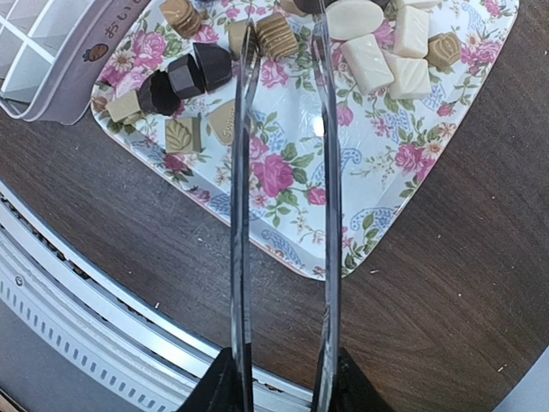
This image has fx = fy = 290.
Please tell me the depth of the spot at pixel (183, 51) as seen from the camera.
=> 6.6 inches
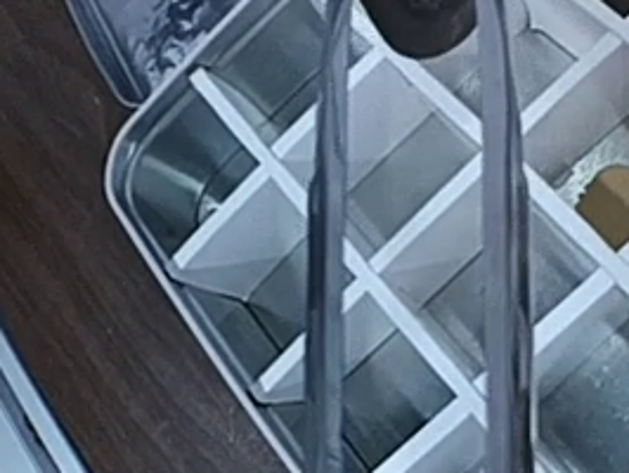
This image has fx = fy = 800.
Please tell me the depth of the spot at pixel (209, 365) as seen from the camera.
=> 10.9 inches
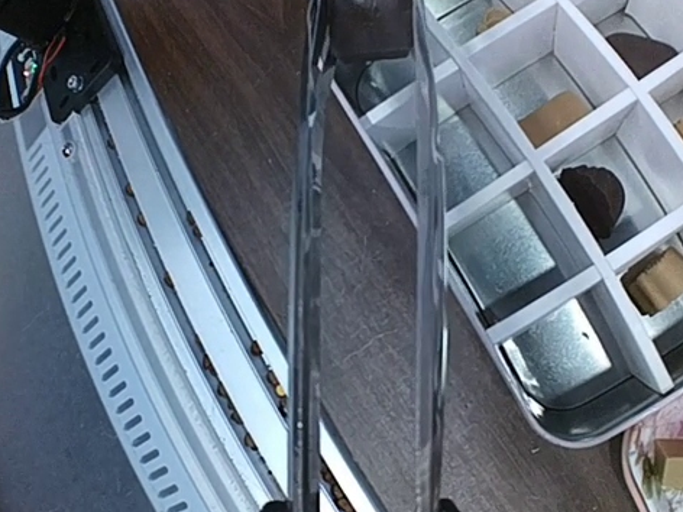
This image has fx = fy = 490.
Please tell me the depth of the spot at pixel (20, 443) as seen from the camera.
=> 11.7 inches
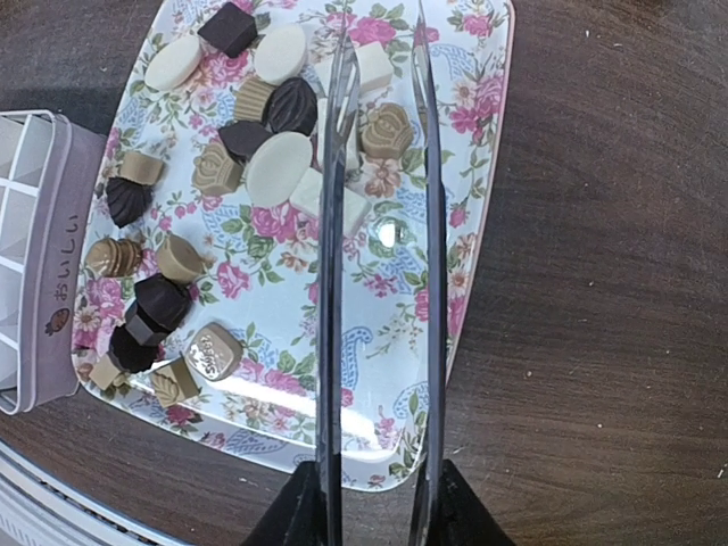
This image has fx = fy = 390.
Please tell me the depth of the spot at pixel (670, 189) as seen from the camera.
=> 7.3 inches
